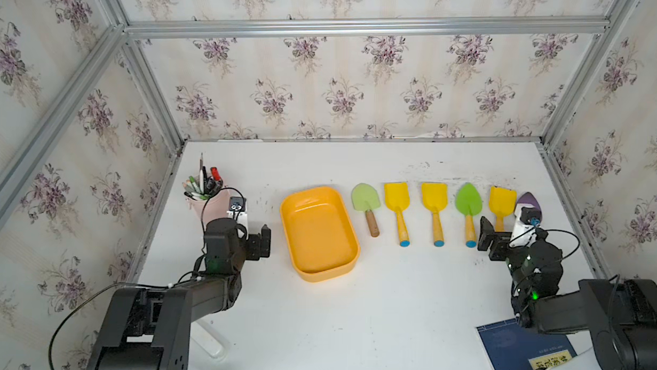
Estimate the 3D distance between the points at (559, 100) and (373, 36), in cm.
59.8
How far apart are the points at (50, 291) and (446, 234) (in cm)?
86.9
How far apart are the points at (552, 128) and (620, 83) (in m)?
0.264
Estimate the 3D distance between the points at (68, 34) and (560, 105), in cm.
127.3
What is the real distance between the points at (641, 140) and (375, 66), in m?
0.674
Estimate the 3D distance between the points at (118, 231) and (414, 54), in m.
0.896
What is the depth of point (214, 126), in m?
1.227
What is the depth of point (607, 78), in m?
1.025
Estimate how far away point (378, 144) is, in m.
1.261
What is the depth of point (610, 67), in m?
1.005
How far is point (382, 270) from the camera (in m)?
0.957
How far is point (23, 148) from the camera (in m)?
0.670
